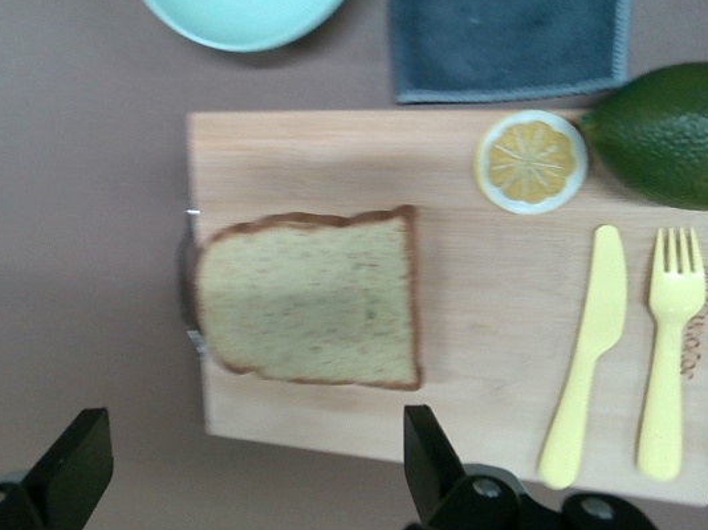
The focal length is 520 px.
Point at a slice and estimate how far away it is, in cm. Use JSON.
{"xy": [305, 296], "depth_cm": 32.5}
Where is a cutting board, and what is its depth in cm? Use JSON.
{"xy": [503, 276], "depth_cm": 30.8}
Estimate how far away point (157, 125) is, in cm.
34.8
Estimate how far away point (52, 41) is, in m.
0.351
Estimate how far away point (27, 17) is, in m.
0.351
